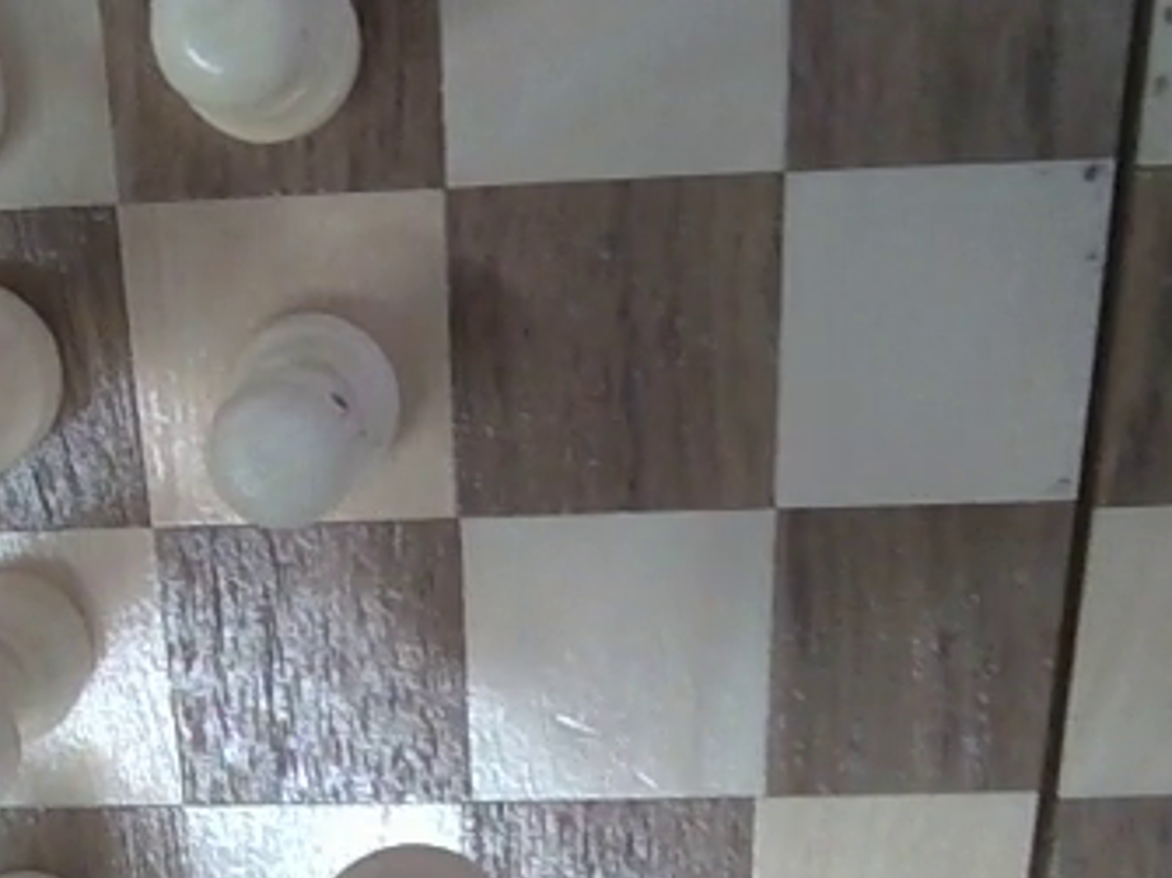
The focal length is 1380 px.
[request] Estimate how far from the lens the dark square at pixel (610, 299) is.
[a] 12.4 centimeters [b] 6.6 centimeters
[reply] a
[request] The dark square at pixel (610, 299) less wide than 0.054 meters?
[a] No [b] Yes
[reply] b
